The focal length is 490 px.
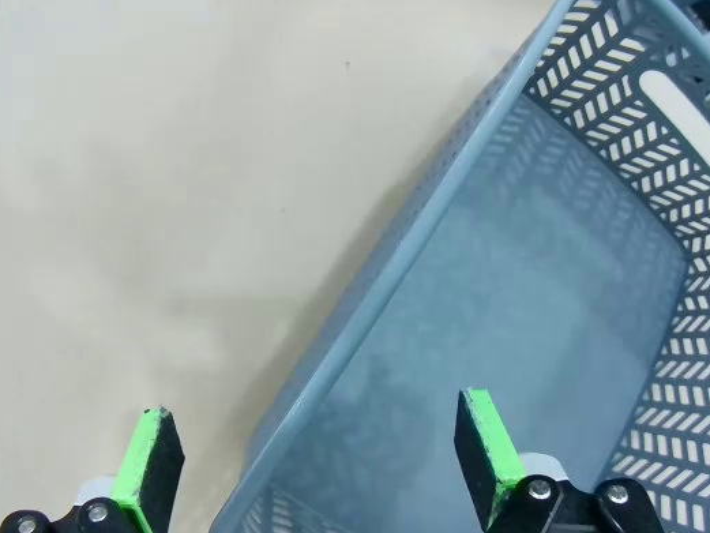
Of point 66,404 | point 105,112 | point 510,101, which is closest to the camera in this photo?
point 510,101

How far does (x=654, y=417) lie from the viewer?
0.263 m

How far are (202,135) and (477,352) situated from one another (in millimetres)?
190

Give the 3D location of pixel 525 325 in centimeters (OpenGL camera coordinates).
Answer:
(9.8, -3.3, -27.3)

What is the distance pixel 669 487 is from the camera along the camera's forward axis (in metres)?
0.217

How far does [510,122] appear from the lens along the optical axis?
11.49 inches

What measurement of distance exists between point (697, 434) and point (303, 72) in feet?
1.009

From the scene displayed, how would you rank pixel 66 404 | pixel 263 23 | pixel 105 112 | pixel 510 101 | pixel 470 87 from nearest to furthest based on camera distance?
pixel 510 101
pixel 66 404
pixel 105 112
pixel 263 23
pixel 470 87

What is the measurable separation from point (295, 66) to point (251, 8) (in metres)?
0.050

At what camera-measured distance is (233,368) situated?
24.0cm

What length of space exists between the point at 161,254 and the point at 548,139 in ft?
0.793

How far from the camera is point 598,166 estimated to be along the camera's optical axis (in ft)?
0.997

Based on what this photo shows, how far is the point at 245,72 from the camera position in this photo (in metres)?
0.264

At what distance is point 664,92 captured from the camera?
0.247 metres

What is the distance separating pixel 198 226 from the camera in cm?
24.6

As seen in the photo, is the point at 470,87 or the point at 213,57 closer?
the point at 213,57

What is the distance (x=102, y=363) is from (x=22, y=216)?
0.092m

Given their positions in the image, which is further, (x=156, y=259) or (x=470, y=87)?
(x=470, y=87)

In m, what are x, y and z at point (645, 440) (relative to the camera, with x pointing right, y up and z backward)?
(0.181, -0.106, -0.257)

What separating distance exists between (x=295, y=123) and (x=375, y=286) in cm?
16.3

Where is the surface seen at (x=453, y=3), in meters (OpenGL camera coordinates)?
(0.068, 0.181, -0.304)

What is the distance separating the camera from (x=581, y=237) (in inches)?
11.46

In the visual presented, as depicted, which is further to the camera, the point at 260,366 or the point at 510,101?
the point at 260,366
